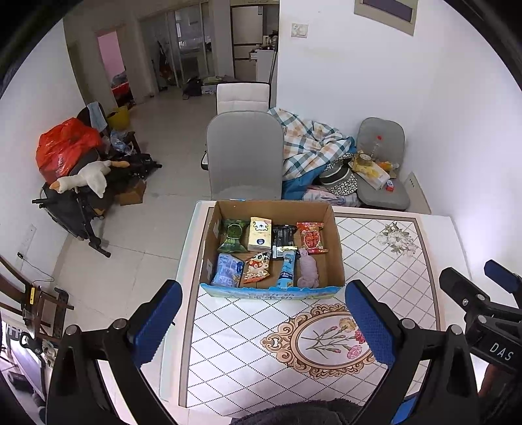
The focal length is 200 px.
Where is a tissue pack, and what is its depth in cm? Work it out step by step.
Location: (260, 229)
Edge pixels: (248, 234), (271, 236)
Size in the image = √((271 - 248)² + (236 - 234)²) = 23 px
Physical size ≈ 6.4 cm
Distance = focal length · physical size / size in the image = 200 · 6.4 / 23 = 55.7 cm
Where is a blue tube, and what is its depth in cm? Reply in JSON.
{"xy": [287, 268], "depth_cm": 47.2}
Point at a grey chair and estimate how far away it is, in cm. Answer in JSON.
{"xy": [245, 160], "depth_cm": 96.4}
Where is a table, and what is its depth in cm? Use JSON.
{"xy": [408, 262], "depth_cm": 54.9}
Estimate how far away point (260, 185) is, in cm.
106.0
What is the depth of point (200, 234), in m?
0.615
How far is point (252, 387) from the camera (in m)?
0.372
